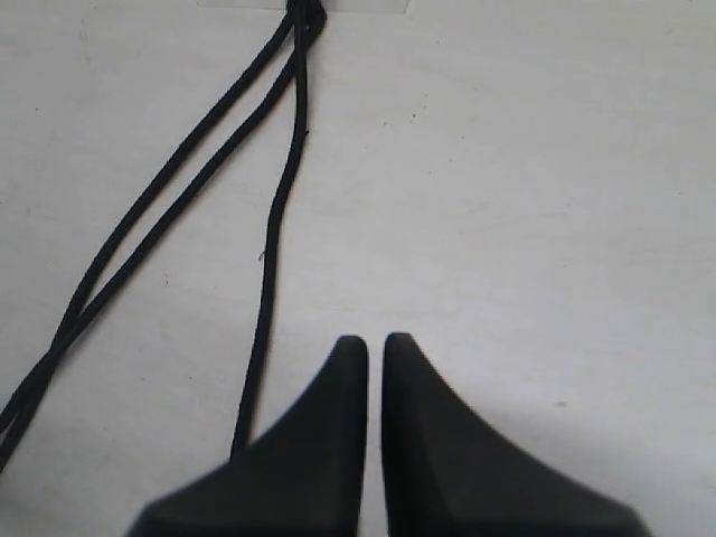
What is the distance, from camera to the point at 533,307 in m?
0.251

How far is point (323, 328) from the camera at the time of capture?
0.901 feet

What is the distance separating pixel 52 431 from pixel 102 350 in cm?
4.8

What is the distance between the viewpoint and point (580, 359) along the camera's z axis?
24.0 centimetres

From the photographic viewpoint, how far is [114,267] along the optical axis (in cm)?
32.0

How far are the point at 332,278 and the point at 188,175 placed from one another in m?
0.114

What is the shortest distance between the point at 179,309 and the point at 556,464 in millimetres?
199

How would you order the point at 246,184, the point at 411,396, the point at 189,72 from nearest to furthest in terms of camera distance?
the point at 411,396 < the point at 246,184 < the point at 189,72

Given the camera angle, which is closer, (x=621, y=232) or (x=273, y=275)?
(x=621, y=232)

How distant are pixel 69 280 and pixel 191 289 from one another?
81mm

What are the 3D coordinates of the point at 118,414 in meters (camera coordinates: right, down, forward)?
(-0.124, 0.088, 0.289)

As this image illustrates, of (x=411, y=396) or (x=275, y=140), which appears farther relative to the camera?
(x=275, y=140)

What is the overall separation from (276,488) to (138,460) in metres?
0.254

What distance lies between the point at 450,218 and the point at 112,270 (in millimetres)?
195

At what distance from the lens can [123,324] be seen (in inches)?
12.02

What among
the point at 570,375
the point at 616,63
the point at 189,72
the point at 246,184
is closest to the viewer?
the point at 570,375

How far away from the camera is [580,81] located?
0.919ft

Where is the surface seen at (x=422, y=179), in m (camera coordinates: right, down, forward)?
(0.034, -0.034, 0.286)

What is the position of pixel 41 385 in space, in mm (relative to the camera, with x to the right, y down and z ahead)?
(-172, 77, 305)

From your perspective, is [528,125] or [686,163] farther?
[528,125]

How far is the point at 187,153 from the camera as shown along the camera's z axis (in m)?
0.330

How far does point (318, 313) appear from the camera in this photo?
10.94 inches

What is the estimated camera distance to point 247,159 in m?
0.319
